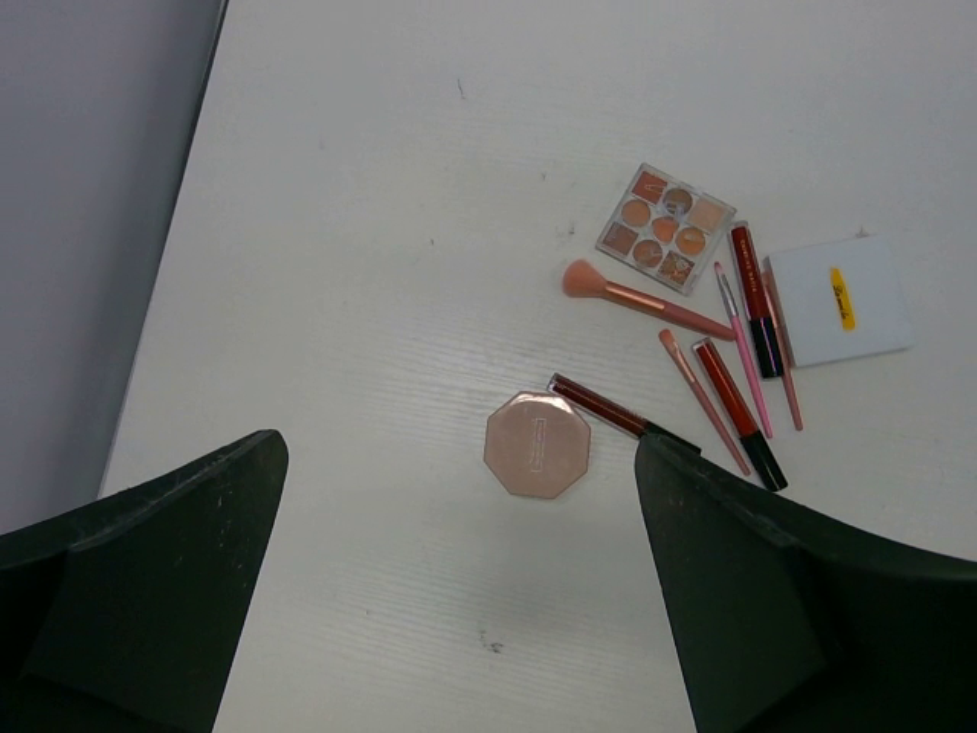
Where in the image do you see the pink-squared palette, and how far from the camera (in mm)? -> (664, 226), 393 mm
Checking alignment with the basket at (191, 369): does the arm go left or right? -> I'd need a view that shows the basket, and this one doesn't.
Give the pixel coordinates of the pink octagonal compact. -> (536, 445)
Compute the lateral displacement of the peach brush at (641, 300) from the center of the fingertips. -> right: 107 mm
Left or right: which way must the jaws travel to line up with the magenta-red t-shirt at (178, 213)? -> There isn't a magenta-red t-shirt in this view.
